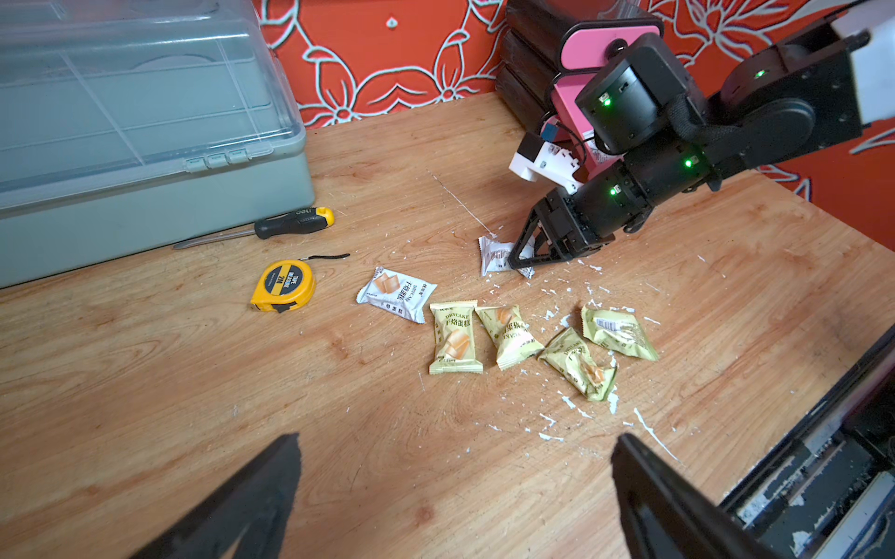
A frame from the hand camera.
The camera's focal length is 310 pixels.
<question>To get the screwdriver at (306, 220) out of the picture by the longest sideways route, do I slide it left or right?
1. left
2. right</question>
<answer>2</answer>
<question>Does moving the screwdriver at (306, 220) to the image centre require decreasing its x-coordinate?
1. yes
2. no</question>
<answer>2</answer>
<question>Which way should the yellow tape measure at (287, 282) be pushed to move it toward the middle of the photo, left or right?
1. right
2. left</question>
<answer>1</answer>
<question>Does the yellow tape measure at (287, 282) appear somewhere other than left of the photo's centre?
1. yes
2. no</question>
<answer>2</answer>
